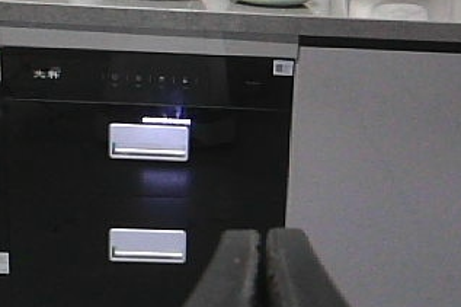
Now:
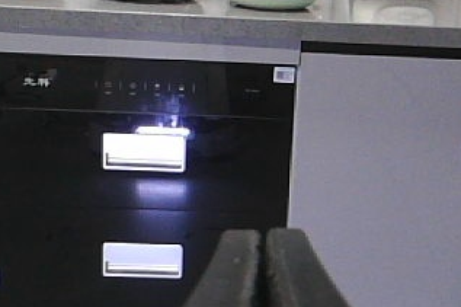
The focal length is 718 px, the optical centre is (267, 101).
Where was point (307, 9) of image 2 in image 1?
[305, 5]
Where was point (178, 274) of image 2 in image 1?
[182, 259]
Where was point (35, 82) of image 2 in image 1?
[45, 74]
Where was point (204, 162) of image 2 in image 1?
[206, 151]
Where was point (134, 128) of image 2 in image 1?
[139, 119]
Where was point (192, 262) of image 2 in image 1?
[195, 251]
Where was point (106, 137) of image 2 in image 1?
[113, 127]
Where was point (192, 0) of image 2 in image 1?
out of view
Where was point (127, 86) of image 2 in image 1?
[133, 78]
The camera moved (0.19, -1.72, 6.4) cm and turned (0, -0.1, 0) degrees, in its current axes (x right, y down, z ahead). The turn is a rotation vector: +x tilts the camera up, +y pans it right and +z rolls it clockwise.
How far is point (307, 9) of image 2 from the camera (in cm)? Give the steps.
Same point in image 1: (305, 5)
Lens distortion: small
With the camera's turn undone = (305, 5) rotated by (0, 0.1, 0) degrees = (306, 5)
Shift in y = 5 - 9 = -4 px, too small to triangulate
Depth by eye ≈ 152.1 cm
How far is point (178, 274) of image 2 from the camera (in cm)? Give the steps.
Same point in image 1: (182, 259)
Lens distortion: small
With the camera's turn undone = (182, 259) rotated by (0, 0.1, 0) degrees = (183, 259)
Shift in y = 259 - 274 = -15 px
Pixels from centre = 259 - 101 = 158 px
Depth = (focal length · move down - pixels from centre · move ahead) / shift = (718 · (-1.72) - 158 · 6.4) / (-15) = (-1234.96 - 1011.2) / (-15) = -2246.16 / (-15) = 149.7 cm
